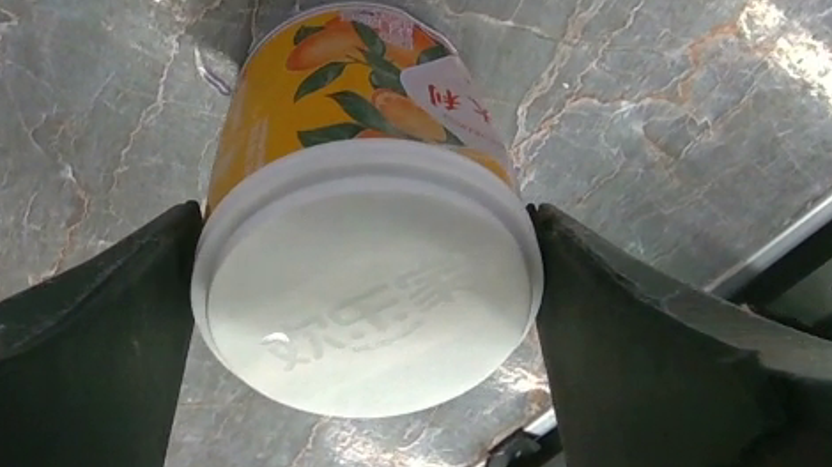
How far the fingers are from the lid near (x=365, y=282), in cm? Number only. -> 3.0
